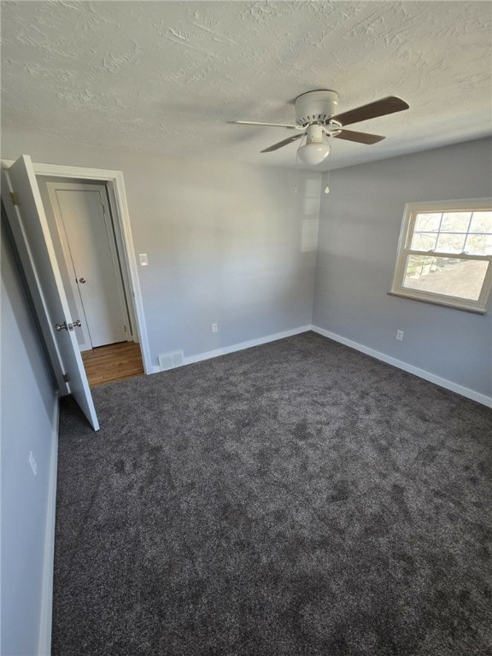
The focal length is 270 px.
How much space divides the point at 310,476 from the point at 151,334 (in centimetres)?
216

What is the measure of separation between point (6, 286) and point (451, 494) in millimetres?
3175

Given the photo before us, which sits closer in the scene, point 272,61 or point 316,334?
point 272,61

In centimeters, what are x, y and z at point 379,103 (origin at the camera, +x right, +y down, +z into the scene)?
(58, -98, 119)

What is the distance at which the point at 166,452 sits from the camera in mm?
2100

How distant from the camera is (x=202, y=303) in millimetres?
3334

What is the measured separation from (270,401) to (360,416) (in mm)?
838

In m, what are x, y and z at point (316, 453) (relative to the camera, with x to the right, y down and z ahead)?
(0.54, 0.96, 2.07)

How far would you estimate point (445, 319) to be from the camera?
277 cm

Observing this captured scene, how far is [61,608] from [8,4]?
2297mm

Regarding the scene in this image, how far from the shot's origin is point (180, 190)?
9.25 ft

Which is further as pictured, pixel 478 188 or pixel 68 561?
pixel 478 188

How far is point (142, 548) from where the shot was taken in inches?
57.7

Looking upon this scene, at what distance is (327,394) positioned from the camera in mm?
2799

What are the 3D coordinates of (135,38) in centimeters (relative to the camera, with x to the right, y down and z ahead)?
(-41, -107, 100)

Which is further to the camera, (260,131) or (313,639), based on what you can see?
(260,131)

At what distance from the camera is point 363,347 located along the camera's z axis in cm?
366

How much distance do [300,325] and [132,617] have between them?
3660 mm

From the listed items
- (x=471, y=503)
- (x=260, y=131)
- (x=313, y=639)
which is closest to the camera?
(x=313, y=639)

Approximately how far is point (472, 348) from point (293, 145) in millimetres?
2513

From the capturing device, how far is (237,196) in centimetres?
317

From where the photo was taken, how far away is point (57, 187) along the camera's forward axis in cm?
317

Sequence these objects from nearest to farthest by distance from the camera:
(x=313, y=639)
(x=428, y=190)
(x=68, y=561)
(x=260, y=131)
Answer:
1. (x=313, y=639)
2. (x=68, y=561)
3. (x=260, y=131)
4. (x=428, y=190)
